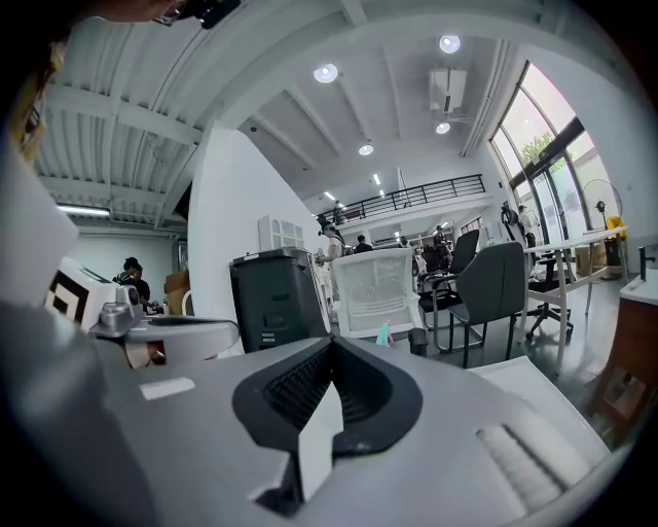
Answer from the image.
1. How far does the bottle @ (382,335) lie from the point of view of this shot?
0.35 m.
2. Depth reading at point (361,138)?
4.56 m.
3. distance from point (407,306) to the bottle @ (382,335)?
0.59 m.
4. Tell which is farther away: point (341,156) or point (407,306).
Point (341,156).
